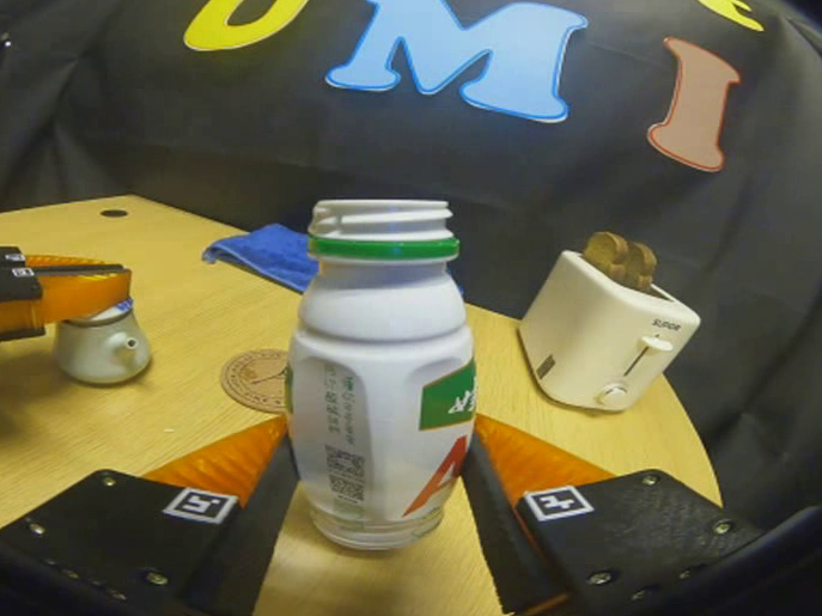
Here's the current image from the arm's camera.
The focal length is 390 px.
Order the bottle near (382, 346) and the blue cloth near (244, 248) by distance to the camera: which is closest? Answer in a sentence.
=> Of the blue cloth near (244, 248) and the bottle near (382, 346), the one nearer the lens is the bottle.
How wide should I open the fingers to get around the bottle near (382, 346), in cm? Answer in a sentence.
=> To fit around the bottle near (382, 346), the fingers should spread 5.2 centimetres.
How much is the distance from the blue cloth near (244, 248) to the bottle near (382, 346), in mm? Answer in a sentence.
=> The distance separating the blue cloth near (244, 248) and the bottle near (382, 346) is roughly 451 millimetres.
